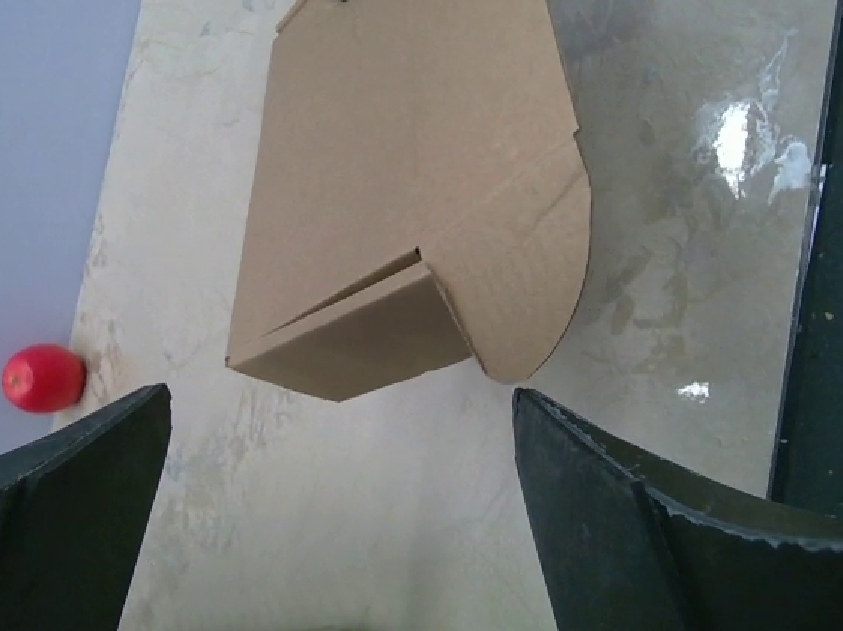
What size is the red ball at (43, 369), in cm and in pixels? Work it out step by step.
Physical span ~ 7.2 cm
Endpoints: (43, 344), (43, 412)
Span in the image = 412 - 344 = 68 px
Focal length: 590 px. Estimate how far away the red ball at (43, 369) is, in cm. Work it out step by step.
Depth = focal length * physical span / span in the image = 590 * 7.2 / 68 = 62.5 cm
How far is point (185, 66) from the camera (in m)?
0.610
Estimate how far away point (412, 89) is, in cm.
18.5
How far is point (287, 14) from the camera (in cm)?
28.6
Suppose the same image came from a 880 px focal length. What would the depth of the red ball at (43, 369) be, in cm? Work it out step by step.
Depth = focal length * physical span / span in the image = 880 * 7.2 / 68 = 93.2 cm
